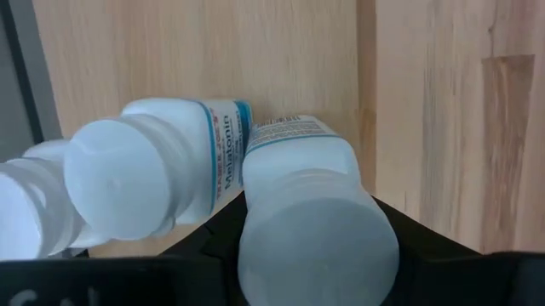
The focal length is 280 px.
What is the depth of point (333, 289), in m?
0.066
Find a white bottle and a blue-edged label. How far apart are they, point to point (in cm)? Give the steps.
White bottle: at (318, 255), depth ≈ 6.5 cm
Blue-edged label: at (273, 134), depth ≈ 10.4 cm
Difference across the image ≈ 3.3 cm
Depth difference = 10.4 - 6.5 = 3.9 cm
Distance = √(difference across the image² + depth difference²) = √(3.3² + 3.9²) = 5.1 cm
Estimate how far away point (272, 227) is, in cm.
6.7
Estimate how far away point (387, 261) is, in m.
0.066
